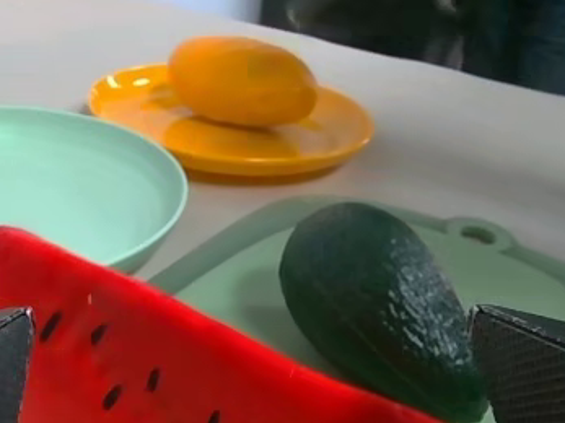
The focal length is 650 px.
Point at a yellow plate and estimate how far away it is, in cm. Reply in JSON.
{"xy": [135, 98], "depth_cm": 46.8}
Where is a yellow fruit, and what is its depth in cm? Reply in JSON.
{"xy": [240, 82], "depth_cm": 40.8}
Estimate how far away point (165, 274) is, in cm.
28.1
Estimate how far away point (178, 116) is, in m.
0.453
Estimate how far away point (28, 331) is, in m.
0.100
